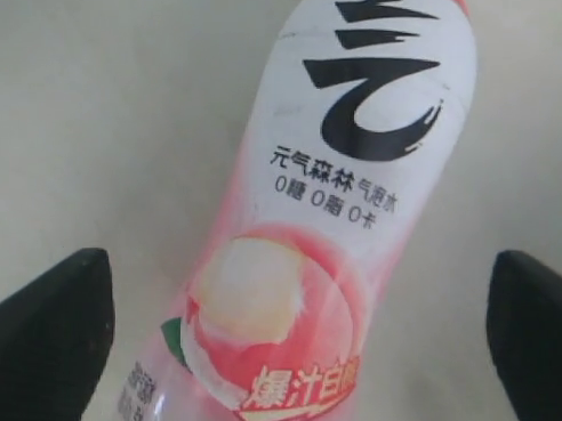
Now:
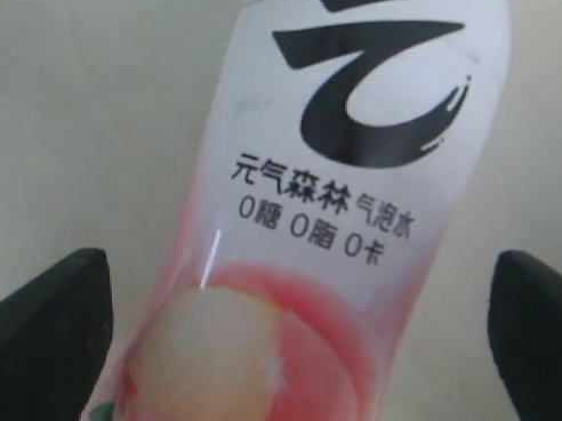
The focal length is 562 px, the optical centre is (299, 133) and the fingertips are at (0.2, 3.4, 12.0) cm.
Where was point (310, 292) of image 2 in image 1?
[323, 245]
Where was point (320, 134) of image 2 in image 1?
[334, 135]
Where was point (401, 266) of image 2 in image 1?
[387, 231]
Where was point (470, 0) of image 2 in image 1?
[445, 45]
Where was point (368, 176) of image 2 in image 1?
[367, 166]
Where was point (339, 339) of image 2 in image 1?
[342, 279]
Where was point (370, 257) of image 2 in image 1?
[366, 223]
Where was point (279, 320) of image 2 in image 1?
[301, 263]
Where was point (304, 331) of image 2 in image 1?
[318, 272]
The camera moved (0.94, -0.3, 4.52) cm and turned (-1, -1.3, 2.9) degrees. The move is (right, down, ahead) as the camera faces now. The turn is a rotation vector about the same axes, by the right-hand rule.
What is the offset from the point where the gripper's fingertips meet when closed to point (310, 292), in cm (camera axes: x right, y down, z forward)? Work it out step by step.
Same point in image 1: (323, 245)
Lens distortion: small
Without the rotation = (323, 245) rotated by (1, 1.3, -2.9) degrees = (341, 233)
Disparity in y = 233 − 292 = -59 px
Pixels from centre = 233 − 133 = 100 px
Depth = (focal length × move down − pixels from centre × move ahead) / disparity = (562 × (-0.3) − 100 × 4.52) / (-59) = (-168.6 − 452) / (-59) = -620.6 / (-59) = 10.5 cm
Right of the camera = (x − centre x) × depth / focal length = (310 − 299) × 10.5 / 562 = 0.2 cm
Down from the camera = (y − centre y) × depth / focal length = (292 − 133) × 10.5 / 562 = 3.0 cm
Offset = (right, down, depth) − fingertips = (0.2, 3.0, 10.5) − (0.2, 3.4, 12.0) = (0.0, -0.4, -1.5) cm
Is that point where the fingertips would close? yes
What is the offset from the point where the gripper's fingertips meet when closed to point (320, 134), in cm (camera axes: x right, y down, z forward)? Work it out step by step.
Same point in image 1: (334, 135)
Lens distortion: small
Without the rotation = (334, 135) rotated by (1, 1.3, -2.9) degrees = (347, 123)
Disparity in x = 347 − 320 = 27 px
Pixels from centre = 347 − 299 = 48 px
Depth = (focal length × move right − pixels from centre × move ahead) / disparity = (562 × 0.94 − 48 × 4.52) / 27 = (528.28 − 216.96) / 27 = 311.32 / 27 = 11.5 cm
Right of the camera = (x − centre x) × depth / focal length = (320 − 299) × 11.5 / 562 = 0.4 cm
Down from the camera = (y − centre y) × depth / focal length = (134 − 133) × 11.5 / 562 = 0.0 cm
Offset = (right, down, depth) − fingertips = (0.4, 0.0, 11.5) − (0.2, 3.4, 12.0) = (0.2, -3.4, -0.5) cm
Is that point where the fingertips would close? no
